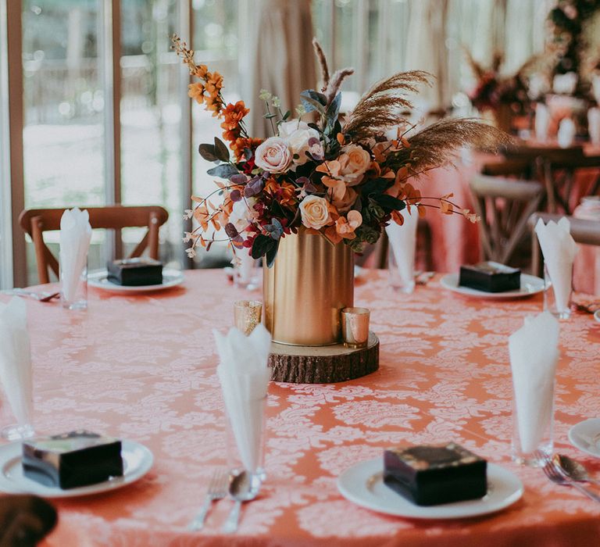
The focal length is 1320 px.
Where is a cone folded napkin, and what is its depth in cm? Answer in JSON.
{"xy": [244, 387], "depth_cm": 188.8}
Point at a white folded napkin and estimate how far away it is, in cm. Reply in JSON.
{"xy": [533, 376], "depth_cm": 196.9}
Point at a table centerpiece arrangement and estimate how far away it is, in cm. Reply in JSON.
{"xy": [320, 199], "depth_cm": 228.7}
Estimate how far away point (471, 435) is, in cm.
209.7
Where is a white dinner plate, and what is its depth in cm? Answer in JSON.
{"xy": [397, 505], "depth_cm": 180.6}
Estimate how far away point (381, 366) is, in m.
2.479
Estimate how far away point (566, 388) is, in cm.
233.8
